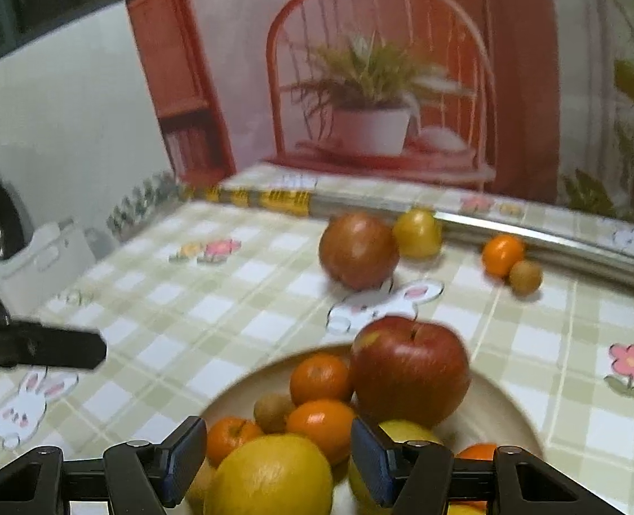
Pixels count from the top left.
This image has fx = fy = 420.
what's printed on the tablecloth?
Green and white checks with bunnies and flowers

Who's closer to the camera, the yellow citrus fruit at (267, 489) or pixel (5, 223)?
yellow citrus fruit at (267, 489)

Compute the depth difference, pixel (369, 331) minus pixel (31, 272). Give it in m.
-0.774

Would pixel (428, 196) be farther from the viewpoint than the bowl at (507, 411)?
yes

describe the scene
A robot gripper is over a round dish of mixed fruit on a covered table. A few more fruits sit loose on the table behind the dish. The backdrop shows a potted plant on a chair.

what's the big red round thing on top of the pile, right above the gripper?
It's a red apple, or a realistic fake one.

